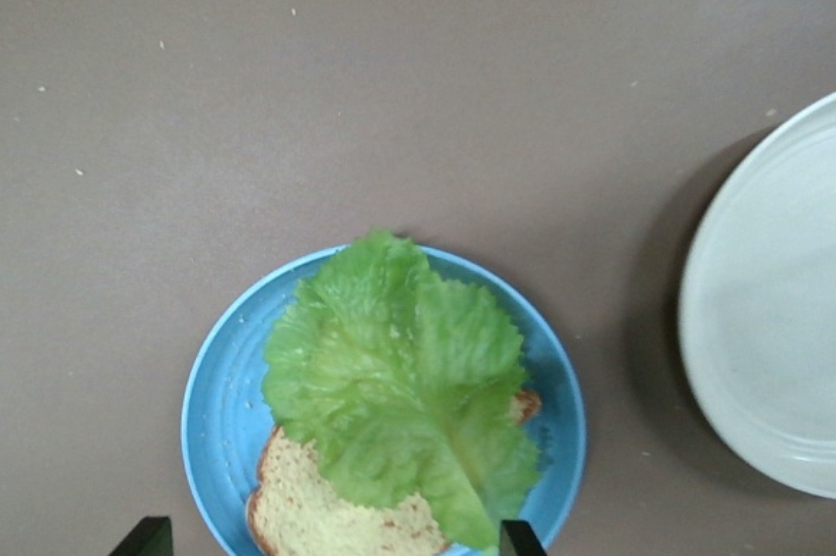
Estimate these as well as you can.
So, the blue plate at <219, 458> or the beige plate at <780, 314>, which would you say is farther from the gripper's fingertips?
the beige plate
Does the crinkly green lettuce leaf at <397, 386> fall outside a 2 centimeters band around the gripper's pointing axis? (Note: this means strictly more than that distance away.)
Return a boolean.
true
